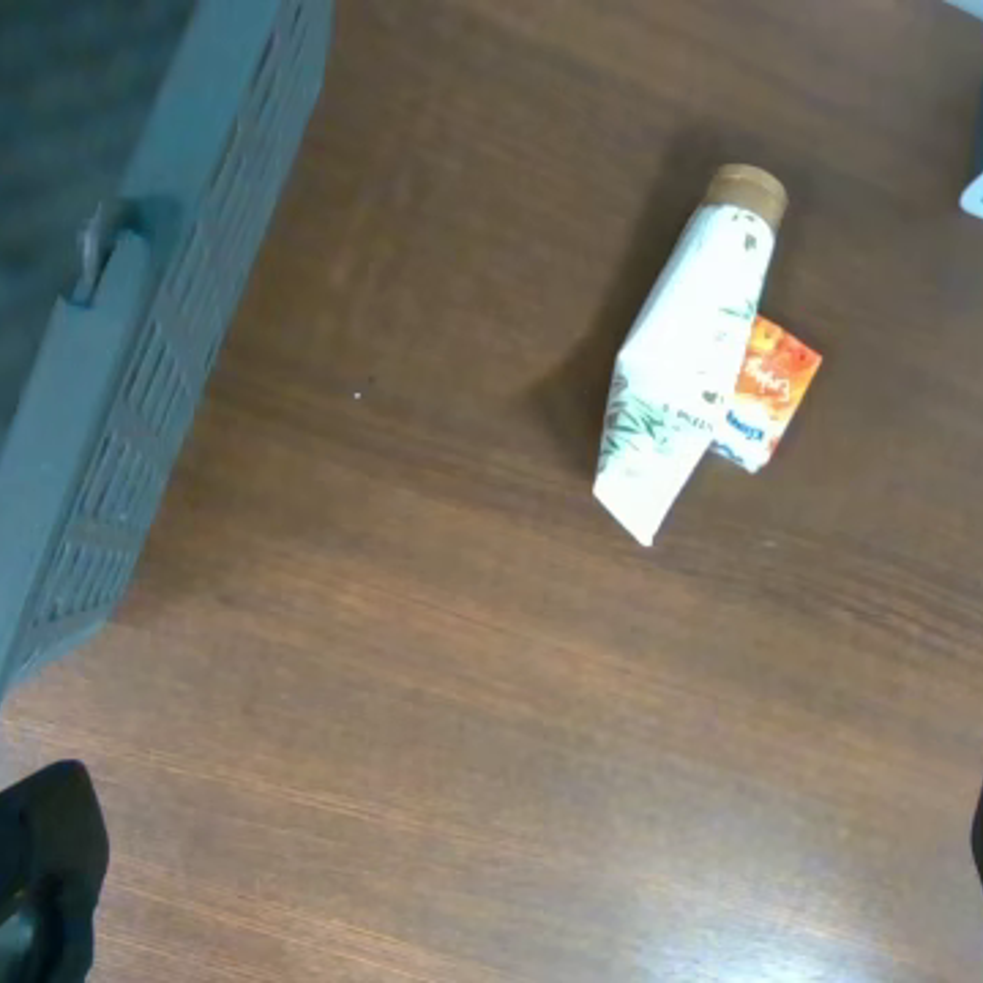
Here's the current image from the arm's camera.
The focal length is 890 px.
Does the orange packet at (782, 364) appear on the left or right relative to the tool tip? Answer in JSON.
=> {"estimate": "right"}
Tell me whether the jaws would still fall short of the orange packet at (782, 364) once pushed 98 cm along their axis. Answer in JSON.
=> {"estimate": false}
